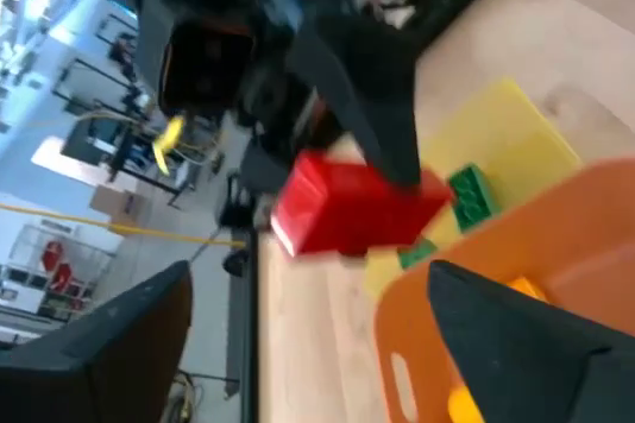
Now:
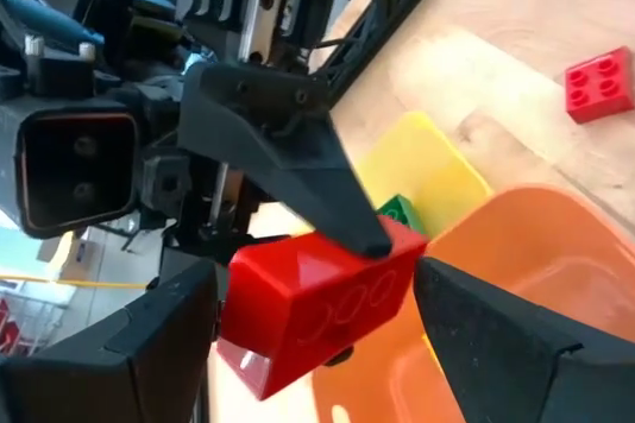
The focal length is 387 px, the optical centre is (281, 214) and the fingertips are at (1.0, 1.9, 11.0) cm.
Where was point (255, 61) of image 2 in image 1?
[366, 13]
